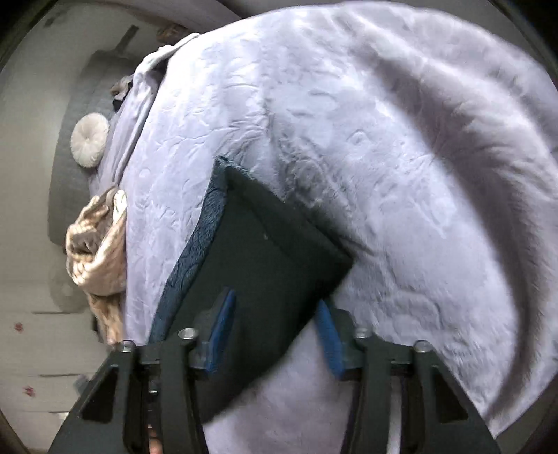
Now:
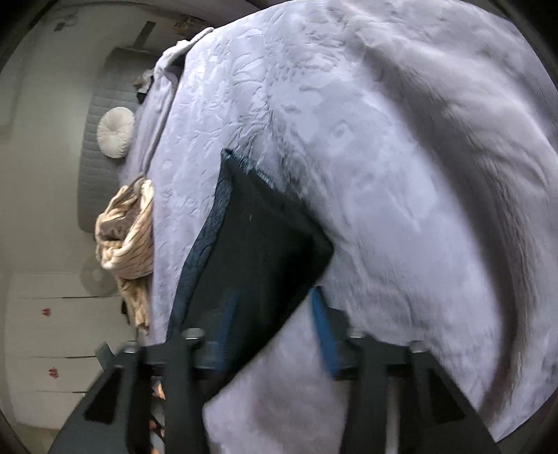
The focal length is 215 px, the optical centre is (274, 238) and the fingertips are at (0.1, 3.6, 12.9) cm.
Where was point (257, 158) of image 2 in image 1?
[250, 165]
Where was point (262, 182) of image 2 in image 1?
[263, 191]
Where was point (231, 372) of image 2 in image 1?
[228, 396]
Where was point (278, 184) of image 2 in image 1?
[276, 193]
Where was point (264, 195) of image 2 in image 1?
[267, 205]
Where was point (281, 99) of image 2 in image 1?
[287, 102]
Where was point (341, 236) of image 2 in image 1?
[365, 246]
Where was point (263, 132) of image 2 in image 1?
[260, 137]
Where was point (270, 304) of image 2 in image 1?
[274, 322]
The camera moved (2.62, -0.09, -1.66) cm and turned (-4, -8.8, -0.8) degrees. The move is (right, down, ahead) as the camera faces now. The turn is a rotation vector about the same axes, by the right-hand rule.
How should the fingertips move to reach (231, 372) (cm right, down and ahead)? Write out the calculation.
Same point in image 1: (228, 396)
Lens distortion: too large to triangulate
Estimated depth ≈ 18.5 cm
Right of the camera ≈ -4.4 cm
Down from the camera ≈ 13.7 cm
From the fingertips = (right, down, depth) - fingertips = (-4.4, 13.7, 18.5) - (0.1, 3.6, 12.9) = (-4.5, 10.1, 5.6) cm
Between the fingers? no
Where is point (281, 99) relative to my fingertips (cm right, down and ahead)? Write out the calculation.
Same point in image 1: (287, 102)
Lens distortion: large, but it mostly cancels out here
With the camera's turn undone = (287, 102) rotated by (4, 8.8, 0.8) degrees = (324, 77)
Shift in x = 324 - 281 = 43 px
Pixels from centre = 324 - 274 = 50 px
Depth = (focal length * move right - pixels from centre * move ahead) / shift = (215 * 2.62 - 50 * (-1.66)) / 43 = (563.3 - (-83)) / 43 = 646.3 / 43 = 15.0 cm
Right of the camera ≈ 0.6 cm
Down from the camera ≈ -11.4 cm
From the fingertips = (right, down, depth) - fingertips = (0.6, -11.4, 15.0) - (0.1, 3.6, 12.9) = (0.5, -15.0, 2.1) cm
Between the fingers? no
